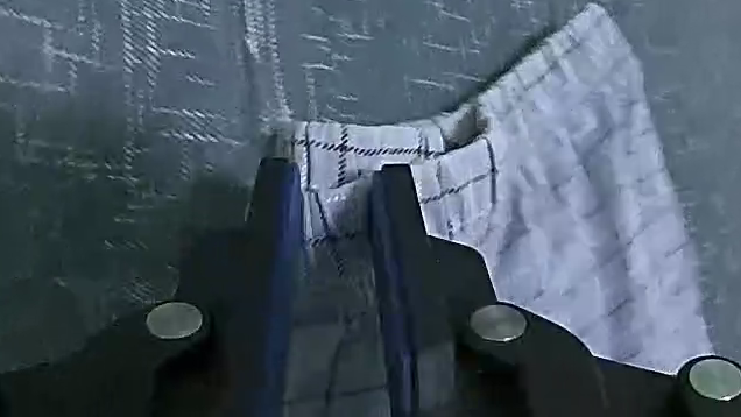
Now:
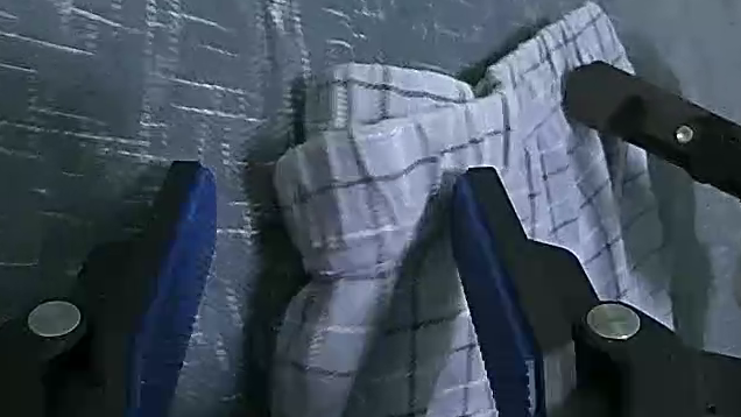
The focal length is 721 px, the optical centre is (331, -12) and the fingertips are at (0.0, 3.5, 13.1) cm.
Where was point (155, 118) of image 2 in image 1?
[137, 144]
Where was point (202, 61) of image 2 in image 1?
[181, 90]
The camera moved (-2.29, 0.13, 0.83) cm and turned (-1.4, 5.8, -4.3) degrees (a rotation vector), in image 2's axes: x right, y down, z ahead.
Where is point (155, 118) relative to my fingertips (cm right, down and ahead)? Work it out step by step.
In image 1: (137, 144)
Lens distortion: small
With the camera's turn undone = (137, 144) rotated by (1.4, -5.8, 4.3) degrees = (46, 112)
Parallax in x = 46 - 155 = -109 px
Pixels from centre = 46 - 331 = -285 px
Depth = (focal length * move right - pixels from centre * move ahead) / parallax = (721 * (-2.29) - (-285) * 0.83) / (-109) = (-1651.09 - (-236.55)) / (-109) = -1414.54 / (-109) = 13.0 cm
Right of the camera ~ -3.3 cm
Down from the camera ~ 2.4 cm
From the fingertips = (right, down, depth) - fingertips = (-3.3, 2.4, 13.0) - (0.0, 3.5, 13.1) = (-3.3, -1.1, -0.1) cm
Would closing now pinch that exact spot? maybe
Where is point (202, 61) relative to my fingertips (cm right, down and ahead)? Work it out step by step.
In image 1: (181, 90)
Lens distortion: small
With the camera's turn undone = (181, 90) rotated by (1.4, -5.8, 4.3) degrees = (97, 60)
Parallax in x = 97 - 202 = -105 px
Pixels from centre = 97 - 331 = -234 px
Depth = (focal length * move right - pixels from centre * move ahead) / parallax = (721 * (-2.29) - (-234) * 0.83) / (-105) = (-1651.09 - (-194.22)) / (-105) = -1456.87 / (-105) = 13.9 cm
Right of the camera = (x - centre x) * depth / focal length = (202 - 331) * 13.9 / 721 = -2.5 cm
Down from the camera = (y - centre y) * depth / focal length = (61 - (-12)) * 13.9 / 721 = 1.4 cm
From the fingertips = (right, down, depth) - fingertips = (-2.5, 1.4, 13.9) - (0.0, 3.5, 13.1) = (-2.5, -2.1, 0.8) cm
Would closing now pinch that exact spot? maybe
